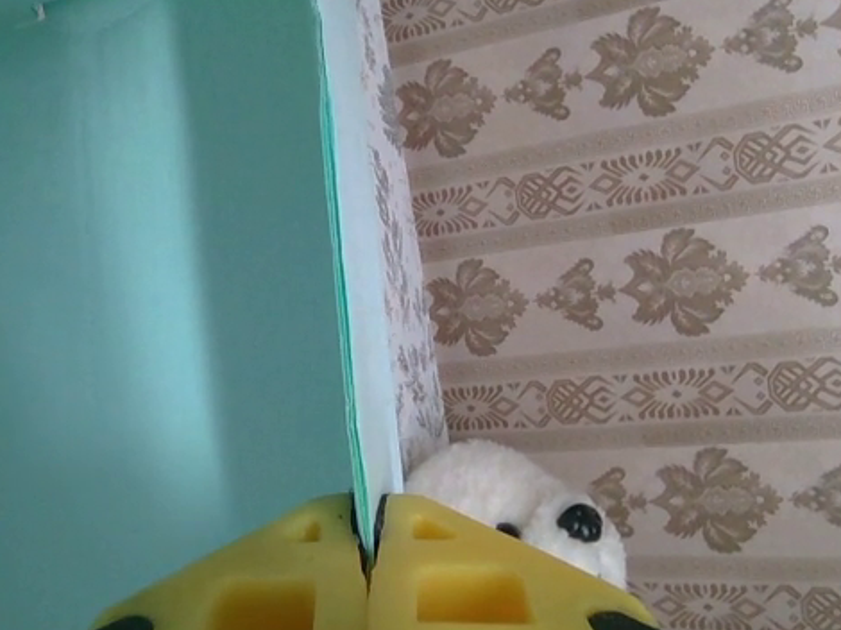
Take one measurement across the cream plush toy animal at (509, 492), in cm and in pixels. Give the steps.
Real size ≈ 9.9 cm
Endpoints: (430, 457), (622, 543)
Size in pixels = sqrt((622 - 430)^2 + (543 - 457)^2) = 210 px
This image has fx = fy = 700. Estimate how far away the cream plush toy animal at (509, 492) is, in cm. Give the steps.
Depth = focal length * real size / size in pixels = 700 * 9.9 / 210 = 33.0 cm
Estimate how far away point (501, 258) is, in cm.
48.5
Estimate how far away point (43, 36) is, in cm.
19.7
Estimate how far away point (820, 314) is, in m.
0.417
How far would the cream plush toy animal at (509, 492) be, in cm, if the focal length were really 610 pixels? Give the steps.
Depth = focal length * real size / size in pixels = 610 * 9.9 / 210 = 28.8 cm
